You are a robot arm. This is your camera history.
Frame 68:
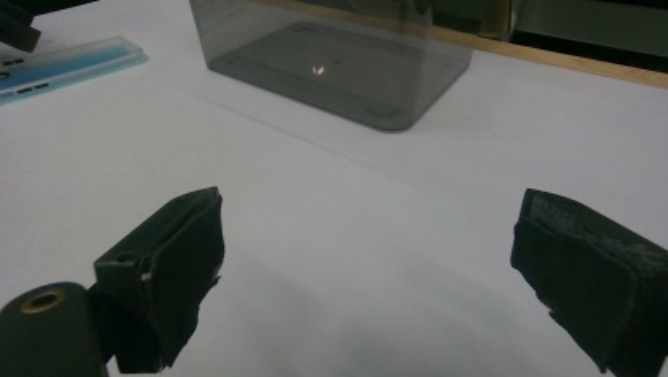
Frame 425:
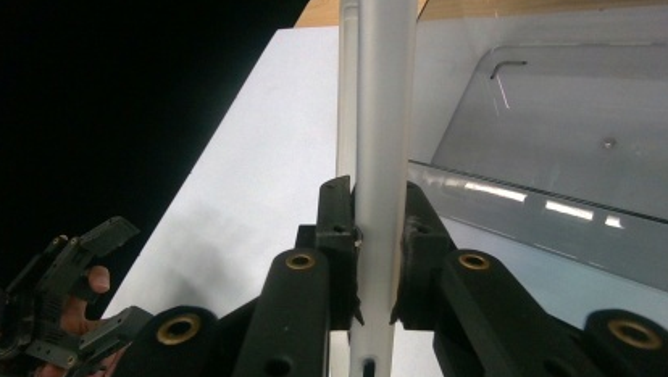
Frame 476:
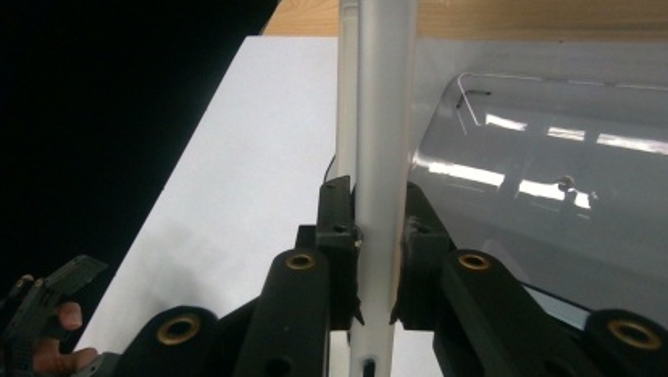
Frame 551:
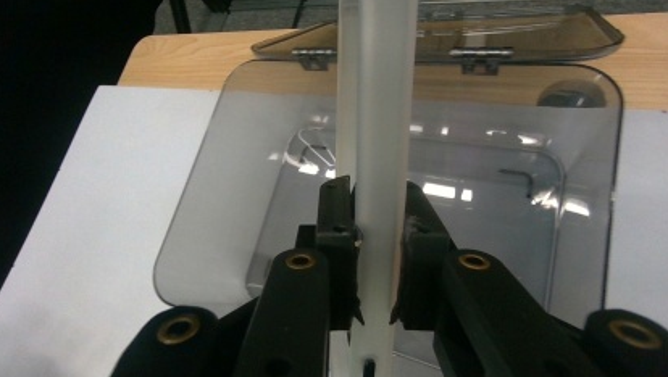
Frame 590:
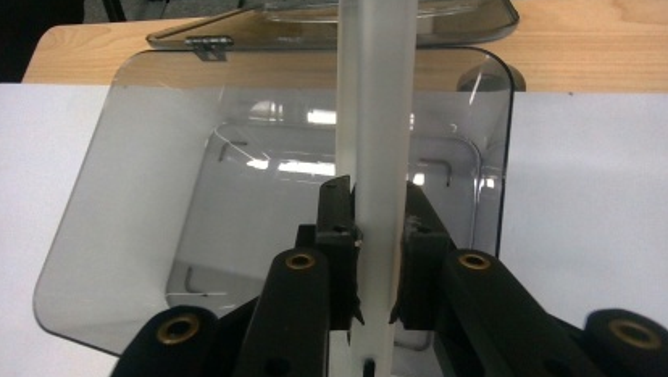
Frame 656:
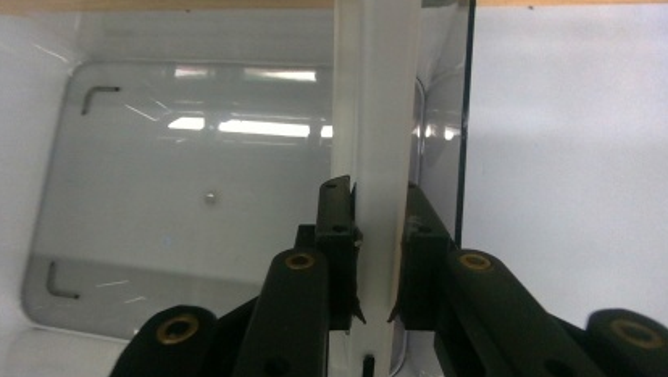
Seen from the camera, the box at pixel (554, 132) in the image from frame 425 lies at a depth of 25.3 cm.
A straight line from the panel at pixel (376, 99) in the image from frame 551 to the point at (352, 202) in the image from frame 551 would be 3.3 cm long.
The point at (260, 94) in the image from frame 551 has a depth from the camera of 26.9 cm.
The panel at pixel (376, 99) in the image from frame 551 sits 7.0 cm from the camera.
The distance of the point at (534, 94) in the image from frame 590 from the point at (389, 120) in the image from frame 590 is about 22.4 cm.
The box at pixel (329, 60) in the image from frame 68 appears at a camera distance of 25.4 cm.
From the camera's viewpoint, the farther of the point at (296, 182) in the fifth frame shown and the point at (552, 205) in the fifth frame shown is the point at (296, 182) in the fifth frame shown.
